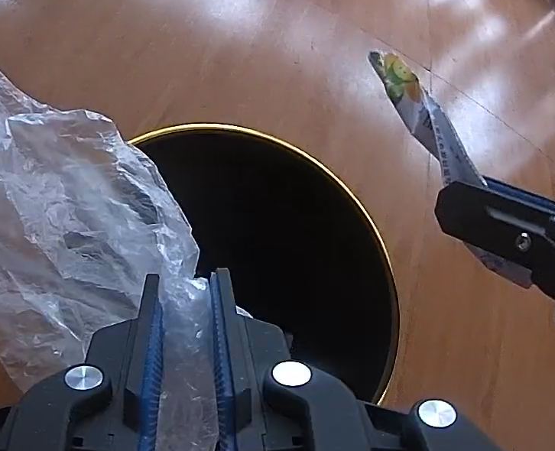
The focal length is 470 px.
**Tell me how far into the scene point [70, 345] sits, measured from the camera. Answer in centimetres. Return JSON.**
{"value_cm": 10.9}

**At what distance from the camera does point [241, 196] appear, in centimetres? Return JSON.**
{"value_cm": 38.8}

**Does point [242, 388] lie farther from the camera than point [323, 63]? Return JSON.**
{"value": false}

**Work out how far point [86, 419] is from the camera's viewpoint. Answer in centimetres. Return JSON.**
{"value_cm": 6.8}

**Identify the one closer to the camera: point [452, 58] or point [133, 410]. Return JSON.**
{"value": "point [133, 410]"}

